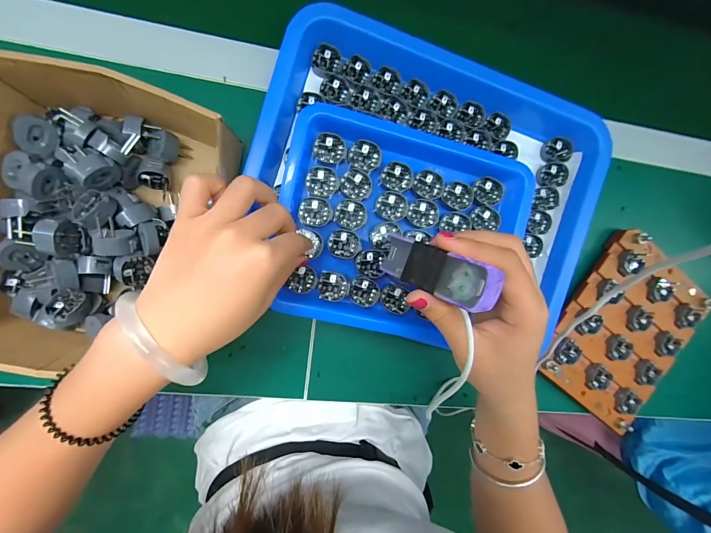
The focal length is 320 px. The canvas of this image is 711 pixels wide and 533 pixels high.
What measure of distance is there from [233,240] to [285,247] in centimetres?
3.1

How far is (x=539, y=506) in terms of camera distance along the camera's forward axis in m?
0.274

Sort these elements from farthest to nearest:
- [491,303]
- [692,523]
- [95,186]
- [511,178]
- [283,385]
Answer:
1. [692,523]
2. [283,385]
3. [511,178]
4. [95,186]
5. [491,303]

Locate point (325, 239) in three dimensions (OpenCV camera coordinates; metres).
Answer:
(-0.026, -0.024, 0.281)

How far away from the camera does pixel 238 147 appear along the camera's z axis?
28.8cm

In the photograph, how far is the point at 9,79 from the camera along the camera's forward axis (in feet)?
0.776

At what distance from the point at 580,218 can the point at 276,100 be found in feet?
1.028

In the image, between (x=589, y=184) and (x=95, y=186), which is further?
(x=589, y=184)

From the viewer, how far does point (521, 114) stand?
364 mm

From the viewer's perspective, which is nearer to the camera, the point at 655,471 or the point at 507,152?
the point at 507,152

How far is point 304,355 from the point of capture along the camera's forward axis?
1.067 feet

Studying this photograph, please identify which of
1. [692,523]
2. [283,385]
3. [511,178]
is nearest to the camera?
[511,178]

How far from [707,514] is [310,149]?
0.862m

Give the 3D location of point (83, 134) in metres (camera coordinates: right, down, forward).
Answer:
(-0.207, -0.101, 0.246)

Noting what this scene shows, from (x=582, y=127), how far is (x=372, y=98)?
214mm

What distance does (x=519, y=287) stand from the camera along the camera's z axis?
0.181 m

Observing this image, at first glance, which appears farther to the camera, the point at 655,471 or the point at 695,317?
the point at 655,471

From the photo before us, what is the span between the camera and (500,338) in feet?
0.647

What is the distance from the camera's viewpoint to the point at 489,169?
30.5 cm

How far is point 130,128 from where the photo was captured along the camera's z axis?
0.267 meters

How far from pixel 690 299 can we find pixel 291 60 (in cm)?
49.4

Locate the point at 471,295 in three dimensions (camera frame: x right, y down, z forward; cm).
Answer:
(6.3, 1.6, 17.6)

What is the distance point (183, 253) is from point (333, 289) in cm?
12.8
